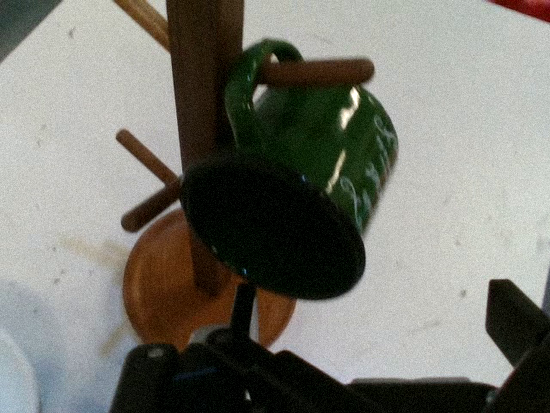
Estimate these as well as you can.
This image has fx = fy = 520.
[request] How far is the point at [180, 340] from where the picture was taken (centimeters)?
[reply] Roughly 41.7 cm
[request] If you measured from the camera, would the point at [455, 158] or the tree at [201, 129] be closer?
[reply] The tree at [201, 129]
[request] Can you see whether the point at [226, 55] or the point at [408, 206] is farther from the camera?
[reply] The point at [408, 206]
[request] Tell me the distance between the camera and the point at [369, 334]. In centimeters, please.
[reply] Roughly 44.2 cm
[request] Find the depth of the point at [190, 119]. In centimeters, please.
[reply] Roughly 24.9 cm
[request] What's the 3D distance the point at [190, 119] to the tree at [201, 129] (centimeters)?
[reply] Roughly 0.7 cm
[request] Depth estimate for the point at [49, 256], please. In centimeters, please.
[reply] Roughly 45.7 cm
